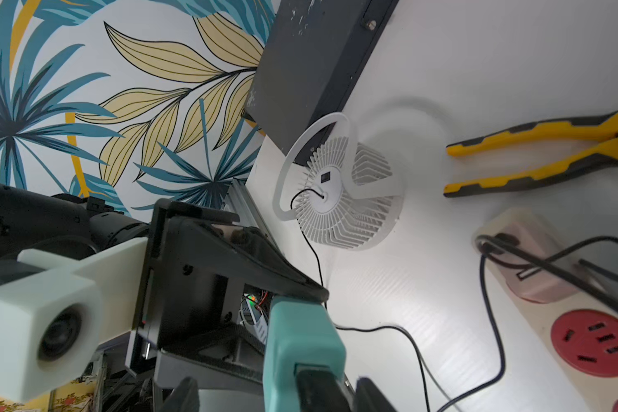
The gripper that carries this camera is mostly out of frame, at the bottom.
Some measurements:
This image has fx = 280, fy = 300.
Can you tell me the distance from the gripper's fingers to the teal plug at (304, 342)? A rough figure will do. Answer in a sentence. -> The teal plug at (304, 342) is located 2 cm from the end effector's fingertips.
